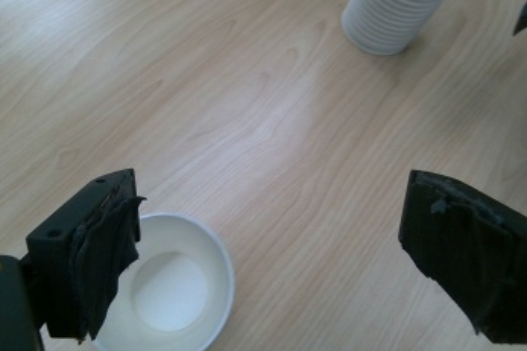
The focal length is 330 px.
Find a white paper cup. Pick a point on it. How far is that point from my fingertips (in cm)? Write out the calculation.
Where the fingertips would meet: pixel (266, 201), depth: about 11.2 cm
White paper cup: pixel (383, 23), depth: about 29.5 cm
Forward = object depth - fingertip depth = 29.5 - 11.2 = 18.3 cm
Right of the fingertips: about 12.3 cm
Down from the fingertips: about -15.0 cm
Distance = sqrt(forward^2 + right^2 + down^2) = sqrt(18.3^2 + 12.3^2 + (-15.0)^2) = 26.7 cm
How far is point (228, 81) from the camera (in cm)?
29.6
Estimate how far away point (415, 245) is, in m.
0.090
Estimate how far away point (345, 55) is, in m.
0.321
